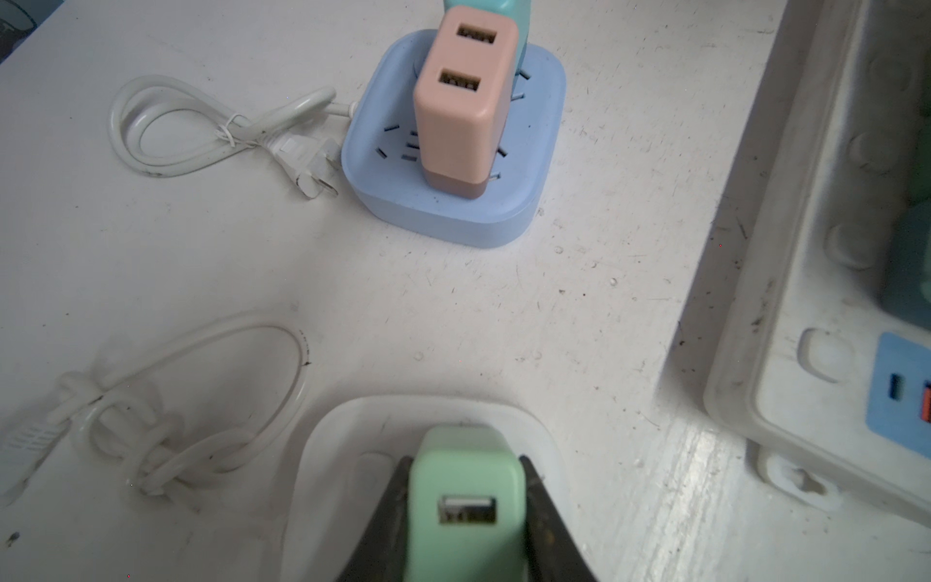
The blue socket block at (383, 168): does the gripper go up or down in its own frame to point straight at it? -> up
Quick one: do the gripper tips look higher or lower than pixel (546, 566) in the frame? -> higher
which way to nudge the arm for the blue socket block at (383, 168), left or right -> left
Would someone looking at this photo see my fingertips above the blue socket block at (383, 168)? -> no
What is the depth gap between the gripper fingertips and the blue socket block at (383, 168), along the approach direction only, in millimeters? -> 96 mm
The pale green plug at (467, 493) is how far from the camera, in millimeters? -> 71 mm
